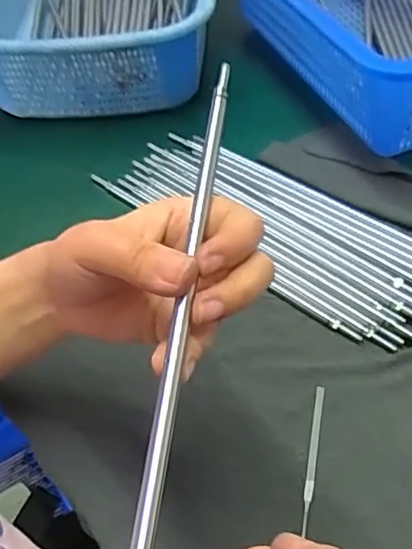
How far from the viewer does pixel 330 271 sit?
43.0 cm

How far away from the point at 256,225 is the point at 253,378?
15.7cm

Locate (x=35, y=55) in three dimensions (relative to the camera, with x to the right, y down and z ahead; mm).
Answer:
(-137, -174, 527)

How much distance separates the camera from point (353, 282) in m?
0.422

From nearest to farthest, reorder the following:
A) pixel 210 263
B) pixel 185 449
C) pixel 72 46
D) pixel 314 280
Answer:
pixel 210 263 < pixel 185 449 < pixel 314 280 < pixel 72 46

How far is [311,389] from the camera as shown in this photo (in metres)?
0.376

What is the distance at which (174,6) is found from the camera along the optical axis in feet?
2.072

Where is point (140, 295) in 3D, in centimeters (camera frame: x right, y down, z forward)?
(-3.0, 1.1, 28.4)

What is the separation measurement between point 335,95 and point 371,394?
289 mm

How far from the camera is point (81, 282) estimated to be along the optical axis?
270mm

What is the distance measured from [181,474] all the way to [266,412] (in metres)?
0.069

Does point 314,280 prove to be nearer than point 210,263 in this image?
No

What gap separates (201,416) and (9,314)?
0.135 m

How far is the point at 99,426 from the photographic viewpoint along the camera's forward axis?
0.373m

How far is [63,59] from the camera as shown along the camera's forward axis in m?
0.526

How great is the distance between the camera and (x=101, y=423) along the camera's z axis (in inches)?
14.76

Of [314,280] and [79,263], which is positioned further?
[314,280]

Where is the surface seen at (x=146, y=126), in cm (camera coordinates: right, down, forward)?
(-5.2, -13.2, 57.3)

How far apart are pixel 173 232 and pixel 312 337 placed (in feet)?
0.557

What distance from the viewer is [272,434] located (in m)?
0.365

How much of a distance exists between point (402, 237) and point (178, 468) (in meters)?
0.244

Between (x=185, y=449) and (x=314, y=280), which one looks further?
(x=314, y=280)

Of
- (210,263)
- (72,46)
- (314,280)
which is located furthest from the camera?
(72,46)
